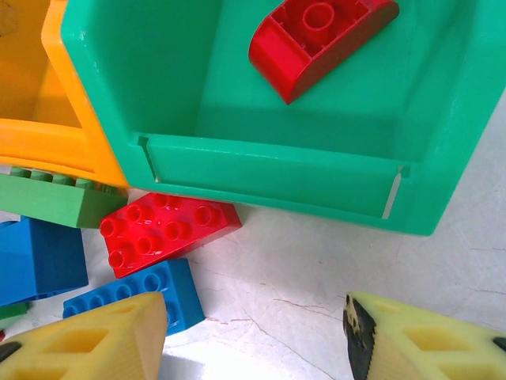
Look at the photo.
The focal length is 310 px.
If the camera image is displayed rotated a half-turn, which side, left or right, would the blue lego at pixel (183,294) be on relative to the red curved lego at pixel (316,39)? Right.
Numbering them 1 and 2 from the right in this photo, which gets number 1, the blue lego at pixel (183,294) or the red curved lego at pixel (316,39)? The red curved lego.
